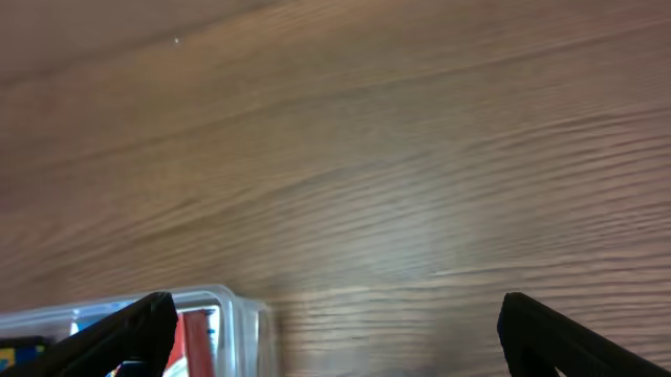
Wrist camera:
jaw alignment to the container at pixel (241, 318):
67 mm left; 119 mm down.
the container at pixel (241, 318) distance along gripper axis:
113 mm.
